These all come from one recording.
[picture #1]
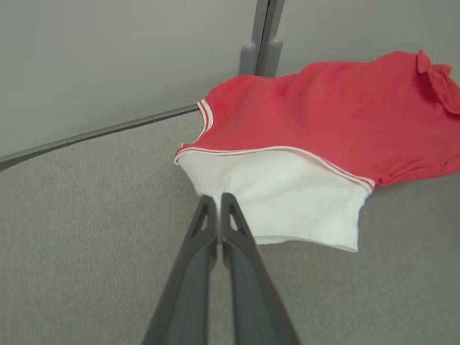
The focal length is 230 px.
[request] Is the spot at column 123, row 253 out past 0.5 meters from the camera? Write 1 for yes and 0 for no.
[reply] 0
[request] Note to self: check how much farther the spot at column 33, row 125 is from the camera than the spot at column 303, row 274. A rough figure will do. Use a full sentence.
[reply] From the camera, the spot at column 33, row 125 is more distant than the spot at column 303, row 274 by 0.30 meters.
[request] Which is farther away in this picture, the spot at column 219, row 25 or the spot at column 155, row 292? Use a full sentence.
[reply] Comparing the spot at column 219, row 25 with the spot at column 155, row 292, the object at greater depth is the spot at column 219, row 25.
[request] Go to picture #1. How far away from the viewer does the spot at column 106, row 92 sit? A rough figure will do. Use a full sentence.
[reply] The distance between the lens and the spot at column 106, row 92 is 0.55 meters.
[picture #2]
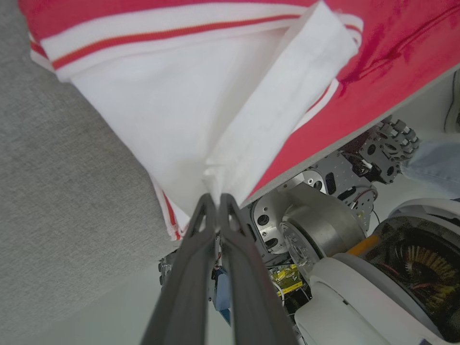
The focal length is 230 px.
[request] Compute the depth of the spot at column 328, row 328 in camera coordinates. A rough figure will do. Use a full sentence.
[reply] Measured from the camera, the spot at column 328, row 328 is 0.26 meters away.
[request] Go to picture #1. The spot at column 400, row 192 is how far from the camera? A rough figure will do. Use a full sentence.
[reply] The spot at column 400, row 192 has a depth from the camera of 0.30 meters.
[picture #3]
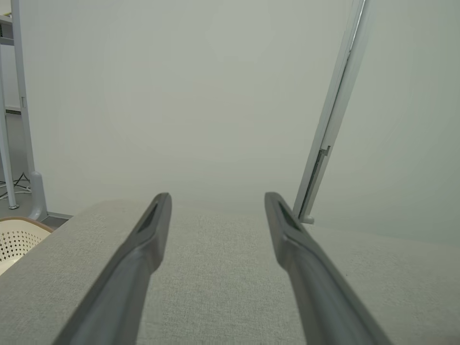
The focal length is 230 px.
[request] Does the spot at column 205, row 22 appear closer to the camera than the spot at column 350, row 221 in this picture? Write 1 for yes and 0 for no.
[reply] 1
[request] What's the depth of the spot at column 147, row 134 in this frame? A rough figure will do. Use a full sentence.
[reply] The spot at column 147, row 134 lies at roughly 0.80 meters from the camera.
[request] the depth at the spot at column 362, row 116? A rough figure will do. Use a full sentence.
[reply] The depth of the spot at column 362, row 116 is 0.77 meters.
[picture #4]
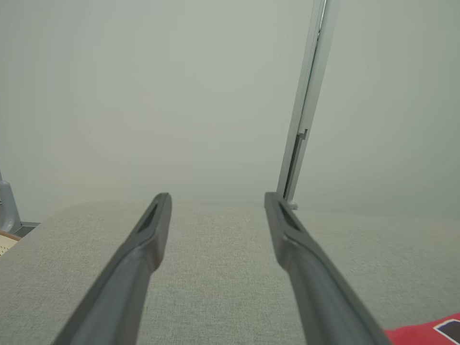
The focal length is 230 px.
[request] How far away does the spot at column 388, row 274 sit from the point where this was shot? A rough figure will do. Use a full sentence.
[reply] In camera coordinates, the spot at column 388, row 274 has a depth of 0.34 meters.
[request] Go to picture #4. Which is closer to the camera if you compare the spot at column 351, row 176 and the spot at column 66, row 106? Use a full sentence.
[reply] Of the spot at column 351, row 176 and the spot at column 66, row 106, the shallower in depth is the spot at column 66, row 106.
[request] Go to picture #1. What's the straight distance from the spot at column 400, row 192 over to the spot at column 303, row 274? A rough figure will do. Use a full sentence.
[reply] The Euclidean distance from the spot at column 400, row 192 to the spot at column 303, row 274 measures 0.17 meters.
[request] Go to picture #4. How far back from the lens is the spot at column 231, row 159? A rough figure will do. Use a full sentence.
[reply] From where the picture was taken, the spot at column 231, row 159 is about 0.81 meters away.
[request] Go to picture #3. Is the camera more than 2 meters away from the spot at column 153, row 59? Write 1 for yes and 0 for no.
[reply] 0
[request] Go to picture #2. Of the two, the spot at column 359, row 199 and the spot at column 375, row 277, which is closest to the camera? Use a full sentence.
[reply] Of the spot at column 359, row 199 and the spot at column 375, row 277, nearest the camera position is the spot at column 375, row 277.
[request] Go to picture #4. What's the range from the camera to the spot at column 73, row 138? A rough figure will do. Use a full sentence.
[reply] The camera is separated from the spot at column 73, row 138 by 0.76 meters.
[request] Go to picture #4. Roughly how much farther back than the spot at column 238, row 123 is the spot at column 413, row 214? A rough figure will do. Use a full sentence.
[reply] The spot at column 413, row 214 sits deeper in the scene than the spot at column 238, row 123, by 0.15 meters.
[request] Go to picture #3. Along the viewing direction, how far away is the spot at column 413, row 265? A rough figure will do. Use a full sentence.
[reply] The spot at column 413, row 265 appears at a camera distance of 0.43 meters.
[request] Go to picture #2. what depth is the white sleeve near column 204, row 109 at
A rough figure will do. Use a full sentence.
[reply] The white sleeve near column 204, row 109 lies at roughly 0.14 meters from the camera.
